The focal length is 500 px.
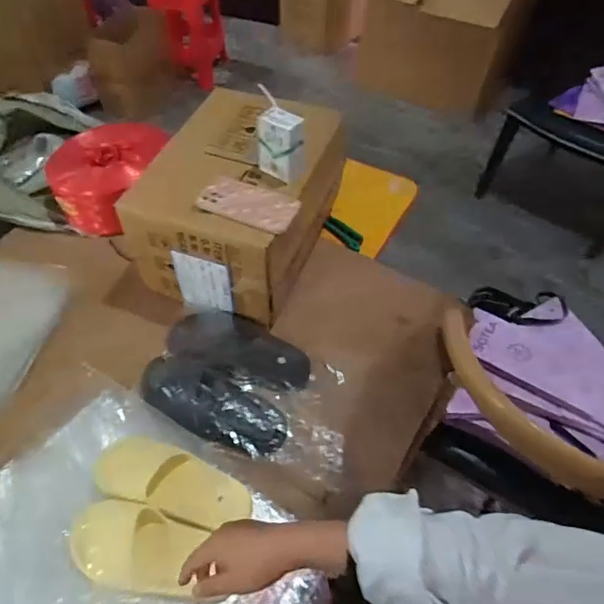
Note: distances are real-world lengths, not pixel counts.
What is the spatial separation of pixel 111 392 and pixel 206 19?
191.1 centimetres

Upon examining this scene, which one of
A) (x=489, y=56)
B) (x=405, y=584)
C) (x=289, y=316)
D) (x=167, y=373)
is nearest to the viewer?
(x=405, y=584)

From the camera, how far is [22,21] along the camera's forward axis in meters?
1.864

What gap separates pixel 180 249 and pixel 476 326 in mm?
614

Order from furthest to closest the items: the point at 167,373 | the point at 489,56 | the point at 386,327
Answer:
the point at 489,56 > the point at 386,327 > the point at 167,373

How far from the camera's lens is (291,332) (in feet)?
3.524

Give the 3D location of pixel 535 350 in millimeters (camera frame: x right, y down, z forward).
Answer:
(448, 93, 1028)

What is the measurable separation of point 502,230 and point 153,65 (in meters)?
1.600

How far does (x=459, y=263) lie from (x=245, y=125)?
3.714 ft

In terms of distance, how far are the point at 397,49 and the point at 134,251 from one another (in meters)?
1.299

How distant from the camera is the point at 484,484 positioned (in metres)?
1.070

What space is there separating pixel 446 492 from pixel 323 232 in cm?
67.9

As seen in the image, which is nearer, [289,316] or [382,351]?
[382,351]

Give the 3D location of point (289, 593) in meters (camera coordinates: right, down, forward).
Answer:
(-0.020, 0.394, 0.685)

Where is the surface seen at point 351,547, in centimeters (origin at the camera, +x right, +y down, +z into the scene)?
(4.1, 21.2, 44.4)

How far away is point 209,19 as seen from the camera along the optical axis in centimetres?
212.4

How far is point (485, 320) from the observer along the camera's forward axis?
1.049 m

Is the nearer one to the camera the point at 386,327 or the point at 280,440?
the point at 280,440

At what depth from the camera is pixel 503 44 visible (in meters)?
1.887

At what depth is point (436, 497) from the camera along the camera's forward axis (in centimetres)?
122.6

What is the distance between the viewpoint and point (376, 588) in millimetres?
434

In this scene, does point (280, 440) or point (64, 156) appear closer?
point (280, 440)

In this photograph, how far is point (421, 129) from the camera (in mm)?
1885
